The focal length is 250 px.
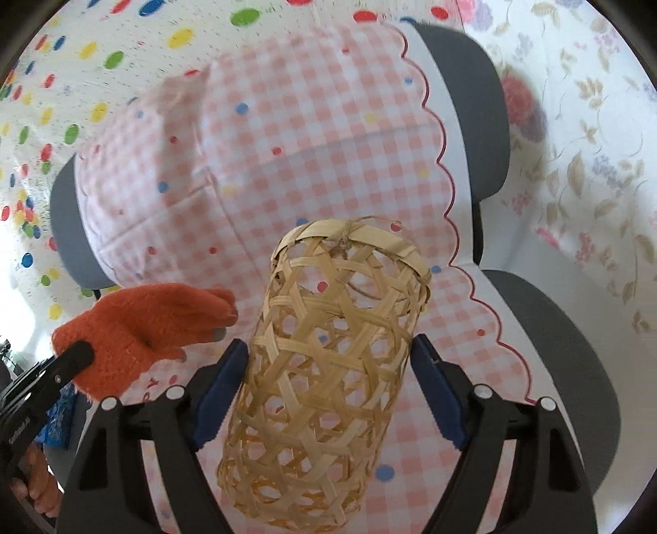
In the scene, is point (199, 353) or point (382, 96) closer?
point (382, 96)

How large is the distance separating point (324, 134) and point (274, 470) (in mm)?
291

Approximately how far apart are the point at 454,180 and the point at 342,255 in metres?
0.244

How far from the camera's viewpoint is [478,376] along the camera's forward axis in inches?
7.52

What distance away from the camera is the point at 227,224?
0.297m

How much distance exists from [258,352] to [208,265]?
265mm

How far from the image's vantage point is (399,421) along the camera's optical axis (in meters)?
0.181

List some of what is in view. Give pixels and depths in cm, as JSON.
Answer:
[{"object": "woven bamboo basket", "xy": [329, 370], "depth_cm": 8.8}]

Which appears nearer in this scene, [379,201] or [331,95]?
[331,95]

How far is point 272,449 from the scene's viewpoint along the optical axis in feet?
0.261

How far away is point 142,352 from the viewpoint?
167 mm

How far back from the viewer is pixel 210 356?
0.275 meters

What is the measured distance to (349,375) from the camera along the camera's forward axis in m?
0.091

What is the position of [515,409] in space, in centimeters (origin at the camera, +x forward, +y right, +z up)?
(6.2, 6.7, -4.7)

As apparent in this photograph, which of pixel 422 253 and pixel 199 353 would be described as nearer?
pixel 199 353

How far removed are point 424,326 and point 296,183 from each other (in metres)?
0.215

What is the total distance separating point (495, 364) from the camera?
0.193 metres

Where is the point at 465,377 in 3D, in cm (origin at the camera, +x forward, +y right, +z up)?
(8.0, 5.2, -3.8)
